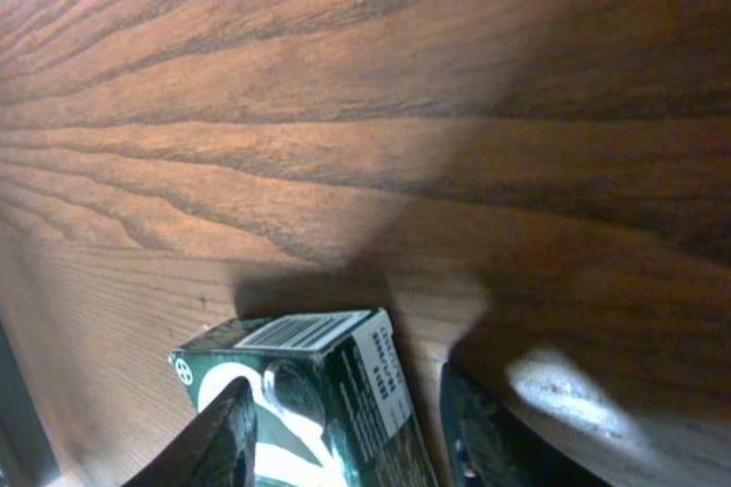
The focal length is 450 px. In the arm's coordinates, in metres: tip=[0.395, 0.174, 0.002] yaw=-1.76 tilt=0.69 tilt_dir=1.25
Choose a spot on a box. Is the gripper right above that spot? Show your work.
Box: at (340, 445)
Spot straight below the gripper: (337, 408)
Offset right in the picture ≈ 0.003 m
Offset up in the picture ≈ -0.006 m
Picture right, in the arm's axes = (cos(yaw), sin(yaw)) = (cos(-1.76), sin(-1.76)) = (-0.188, -0.982)
Picture up, in the arm's axes = (-sin(yaw), cos(yaw)) = (0.982, -0.188)
Move = offset right × picture right + offset up × picture up = 0.003 × (-0.188, -0.982) + (-0.006) × (0.982, -0.188) = (-0.006, -0.002) m
Target = tip + move = (0.395, 0.174) + (-0.006, -0.002) = (0.389, 0.172) m
Distance to move = √((-0.006)² + (-0.002)²) = 0.006 m
Lined up (within 0.02 m)? 0.006 < 0.02, so yes
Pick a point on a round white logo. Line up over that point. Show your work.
Round white logo: at (183, 369)
Spot straight below the gripper: (337, 408)
Offset right in the picture ≈ -0.051 m
Offset up in the picture ≈ -0.011 m (as if seen from straight overhead; perspective puts the point's pixel above the landing spot)
Picture right, in the arm's axes = (cos(yaw), sin(yaw)) = (cos(-1.76), sin(-1.76)) = (-0.188, -0.982)
Picture up, in the arm's axes = (-sin(yaw), cos(yaw)) = (0.982, -0.188)
Move = offset right × picture right + offset up × picture up = -0.051 × (-0.188, -0.982) + (-0.011) × (0.982, -0.188) = (-0.001, 0.052) m
Target = tip + move = (0.395, 0.174) + (-0.001, 0.052) = (0.394, 0.226) m
Distance to move = √((-0.001)² + 0.052²) = 0.052 m
Lined up before moving (within 0.02 m)? 0.052 ≥ 0.02, so no
